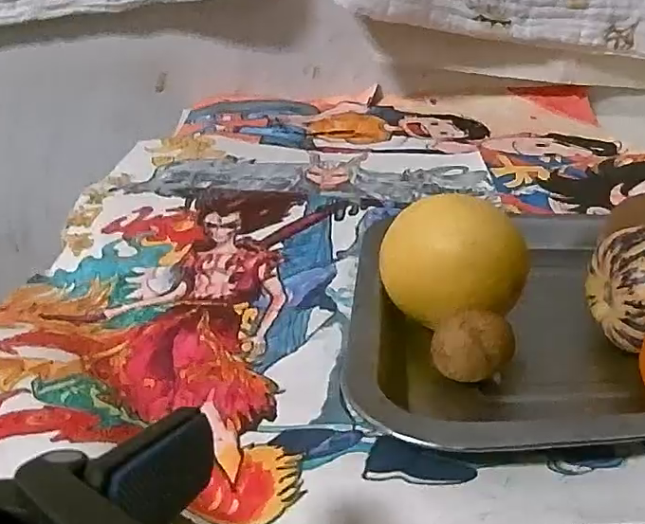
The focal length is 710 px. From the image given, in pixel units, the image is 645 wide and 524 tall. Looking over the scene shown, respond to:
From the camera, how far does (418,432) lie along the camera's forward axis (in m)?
0.20

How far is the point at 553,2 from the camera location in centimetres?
57.9

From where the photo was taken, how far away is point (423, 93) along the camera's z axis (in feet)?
2.12

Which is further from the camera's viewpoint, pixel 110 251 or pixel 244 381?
pixel 110 251

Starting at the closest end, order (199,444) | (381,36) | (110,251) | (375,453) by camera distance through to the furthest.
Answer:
(199,444)
(375,453)
(110,251)
(381,36)

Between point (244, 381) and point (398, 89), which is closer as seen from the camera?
point (244, 381)

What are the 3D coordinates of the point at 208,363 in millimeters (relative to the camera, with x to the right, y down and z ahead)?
(-46, 40, 273)

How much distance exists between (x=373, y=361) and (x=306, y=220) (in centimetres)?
15.8

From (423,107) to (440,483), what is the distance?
1.604 ft

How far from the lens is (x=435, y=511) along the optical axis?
18.6 cm

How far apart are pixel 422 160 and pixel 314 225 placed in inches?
6.13

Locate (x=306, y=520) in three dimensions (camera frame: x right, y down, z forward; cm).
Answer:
(-0.6, 7.3, 19.1)

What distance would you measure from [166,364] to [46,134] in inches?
19.80

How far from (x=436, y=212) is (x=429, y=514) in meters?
0.12

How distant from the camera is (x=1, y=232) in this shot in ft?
2.42

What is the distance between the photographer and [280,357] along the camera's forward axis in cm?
27.9

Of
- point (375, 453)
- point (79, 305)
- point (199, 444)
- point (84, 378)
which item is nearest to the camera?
point (199, 444)

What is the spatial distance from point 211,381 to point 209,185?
19.6 centimetres

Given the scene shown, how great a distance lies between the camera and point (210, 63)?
64.9cm

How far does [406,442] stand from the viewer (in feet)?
0.70

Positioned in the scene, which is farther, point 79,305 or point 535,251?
point 535,251

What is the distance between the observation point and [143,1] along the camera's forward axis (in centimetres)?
60.4

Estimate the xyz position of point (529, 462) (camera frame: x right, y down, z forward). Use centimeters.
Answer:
(6.1, 6.2, 20.0)
